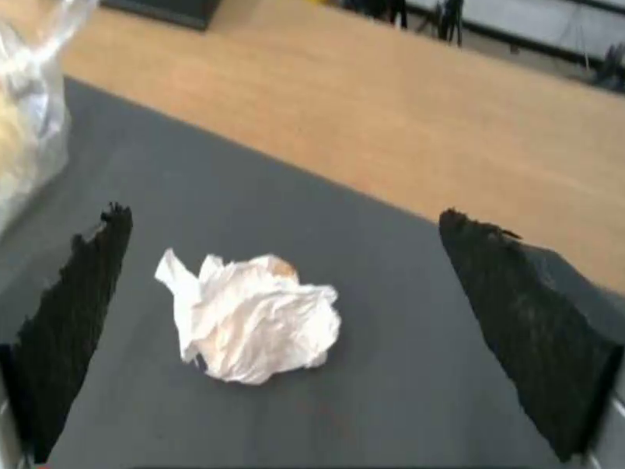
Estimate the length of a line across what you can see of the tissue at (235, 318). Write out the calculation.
Real span ≈ 9.0 cm
Edges: (173, 315), (340, 323)
Span in the image = √((340 - 173)² + (323 - 315)²) = 167 px
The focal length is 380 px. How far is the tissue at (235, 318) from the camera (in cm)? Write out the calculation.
Distance = focal length · real span / span in the image = 380 · 9.0 / 167 = 20.5 cm
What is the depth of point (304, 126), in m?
0.344
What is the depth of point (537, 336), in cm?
8.6
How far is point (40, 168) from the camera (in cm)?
24.9
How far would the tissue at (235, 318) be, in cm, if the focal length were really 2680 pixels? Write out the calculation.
Distance = focal length · real span / span in the image = 2680 · 9.0 / 167 = 144.4 cm
